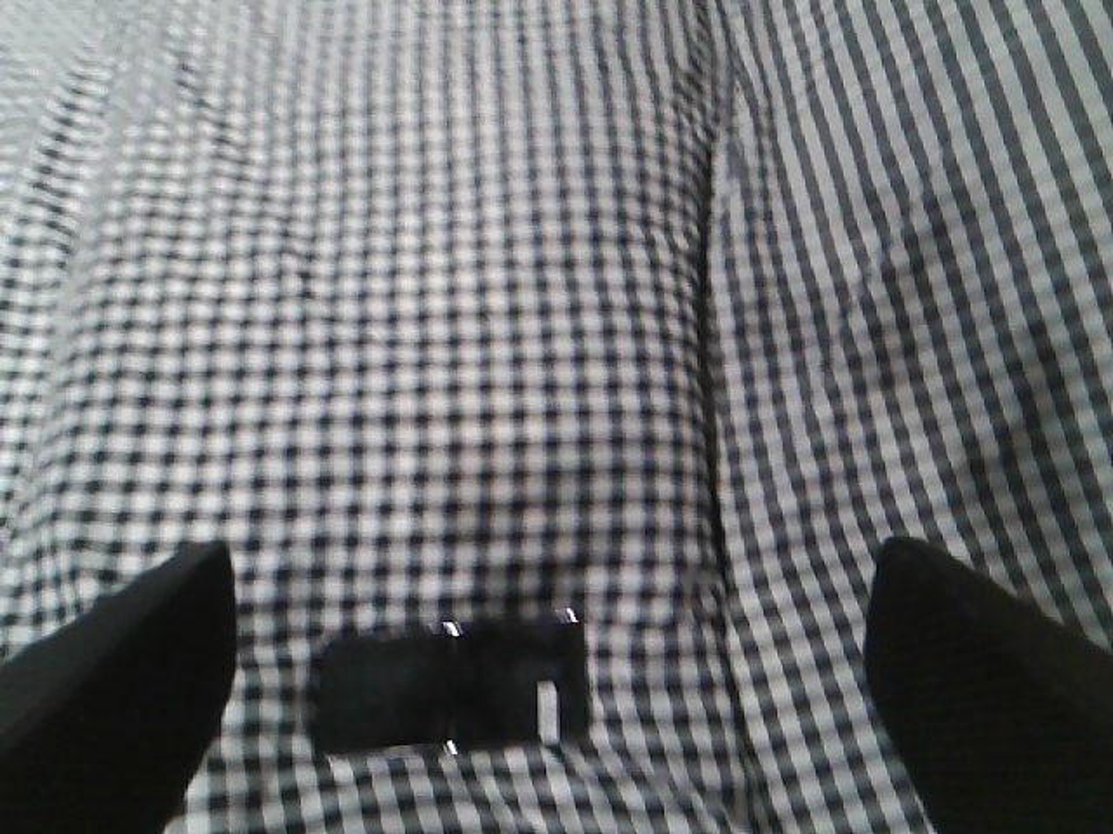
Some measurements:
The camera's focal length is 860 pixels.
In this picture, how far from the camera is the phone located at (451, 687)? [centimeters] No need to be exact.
52 cm.
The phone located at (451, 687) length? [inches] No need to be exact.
6 in.
